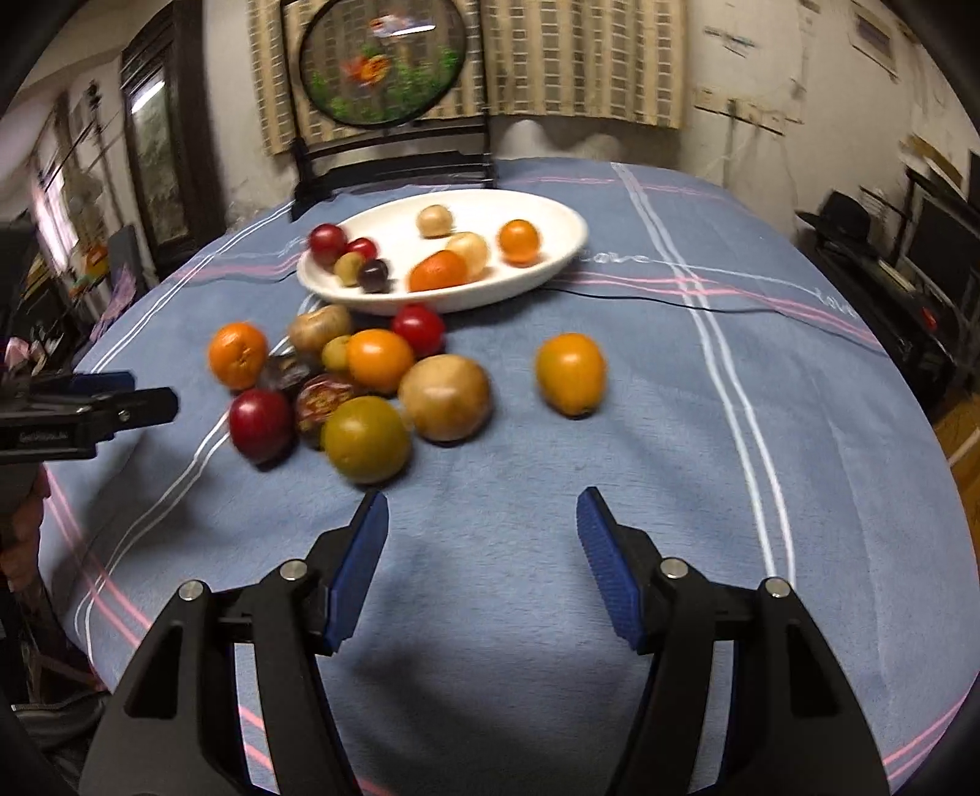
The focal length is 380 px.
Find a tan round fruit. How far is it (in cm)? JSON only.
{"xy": [444, 394], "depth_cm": 16.8}
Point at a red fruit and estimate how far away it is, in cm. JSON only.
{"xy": [260, 416], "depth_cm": 16.2}
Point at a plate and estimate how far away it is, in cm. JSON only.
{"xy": [481, 211], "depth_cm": 38.5}
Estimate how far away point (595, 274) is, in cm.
28.6
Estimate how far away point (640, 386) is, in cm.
19.7
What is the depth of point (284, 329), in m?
0.271
